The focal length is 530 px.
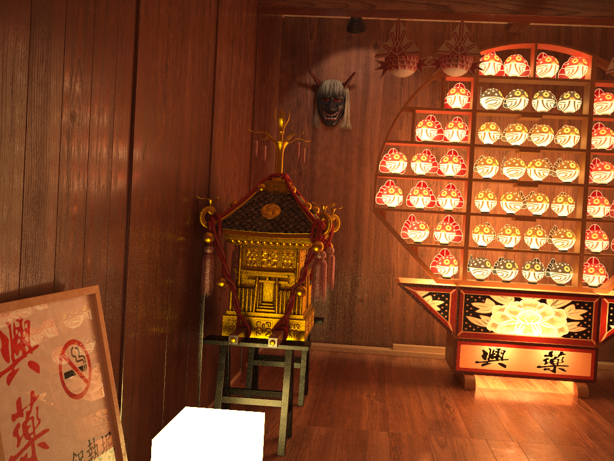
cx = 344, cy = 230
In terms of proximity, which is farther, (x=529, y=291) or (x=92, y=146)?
(x=529, y=291)

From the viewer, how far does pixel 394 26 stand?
3122 millimetres

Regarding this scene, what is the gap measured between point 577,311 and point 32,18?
313 centimetres

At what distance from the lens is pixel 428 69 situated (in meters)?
4.03

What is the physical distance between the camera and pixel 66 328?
1.27m

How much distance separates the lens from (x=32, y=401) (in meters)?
1.12

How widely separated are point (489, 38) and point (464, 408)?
2694mm

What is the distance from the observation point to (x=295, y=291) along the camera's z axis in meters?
2.33

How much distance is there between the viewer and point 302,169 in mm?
4098

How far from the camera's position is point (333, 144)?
408 cm

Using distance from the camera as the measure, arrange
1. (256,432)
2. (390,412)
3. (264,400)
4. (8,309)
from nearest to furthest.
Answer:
(8,309), (256,432), (264,400), (390,412)

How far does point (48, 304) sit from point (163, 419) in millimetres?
1045

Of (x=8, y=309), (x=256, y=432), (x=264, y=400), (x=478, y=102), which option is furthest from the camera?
(x=478, y=102)

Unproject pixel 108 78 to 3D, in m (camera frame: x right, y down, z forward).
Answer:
(-0.68, -0.43, 1.52)

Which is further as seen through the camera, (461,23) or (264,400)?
(461,23)

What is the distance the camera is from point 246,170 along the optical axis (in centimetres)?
319

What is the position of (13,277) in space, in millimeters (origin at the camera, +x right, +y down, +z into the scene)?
(-726, 103, 1164)

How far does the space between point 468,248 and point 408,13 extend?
4.98ft

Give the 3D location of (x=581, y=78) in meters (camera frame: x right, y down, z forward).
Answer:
(1.56, -1.00, 3.48)

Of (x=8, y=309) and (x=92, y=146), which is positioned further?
(x=92, y=146)

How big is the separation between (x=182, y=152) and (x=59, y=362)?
1.10 m

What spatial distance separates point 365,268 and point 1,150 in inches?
124

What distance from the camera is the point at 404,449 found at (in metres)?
2.34
